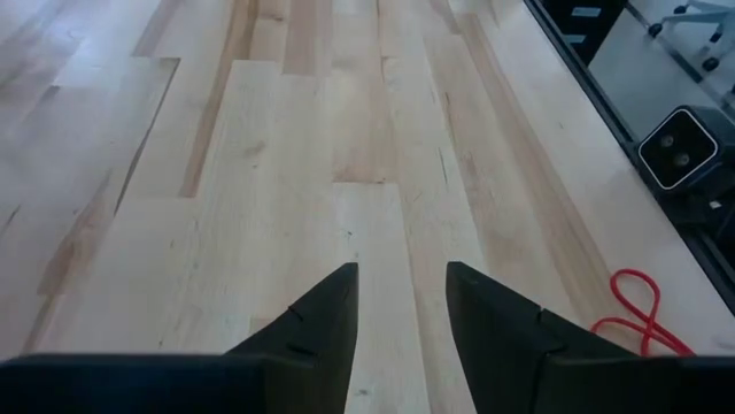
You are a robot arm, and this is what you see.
The spot at pixel (61, 185) appears at a camera distance of 23.1 centimeters.
Between the spot at pixel (234, 236) and the spot at pixel (121, 77), the one more in the foreground is the spot at pixel (234, 236).
The spot at pixel (234, 236) and the spot at pixel (435, 67) are 24.1 centimeters apart.
